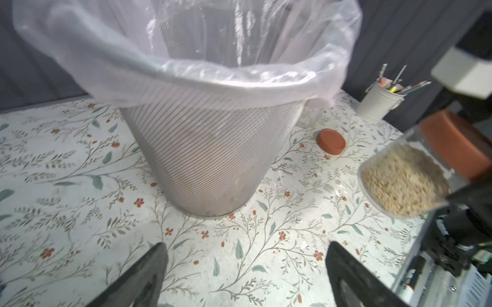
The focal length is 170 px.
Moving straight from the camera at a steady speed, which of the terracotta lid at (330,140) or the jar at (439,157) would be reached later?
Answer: The terracotta lid
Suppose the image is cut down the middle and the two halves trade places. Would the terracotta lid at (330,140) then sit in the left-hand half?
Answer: Yes
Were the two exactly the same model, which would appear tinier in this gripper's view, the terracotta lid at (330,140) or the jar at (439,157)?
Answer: The terracotta lid
